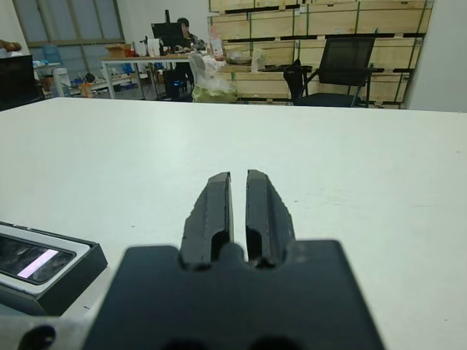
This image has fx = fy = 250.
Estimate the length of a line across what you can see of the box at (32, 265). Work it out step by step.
Physical size ≈ 5.9 cm
Opposite edges: (22, 312), (40, 231)
Size in pixels = √((40 - 22)² + (312 - 231)²) = 83 px
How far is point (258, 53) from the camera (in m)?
2.481
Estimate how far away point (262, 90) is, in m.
2.448
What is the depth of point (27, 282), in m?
0.146
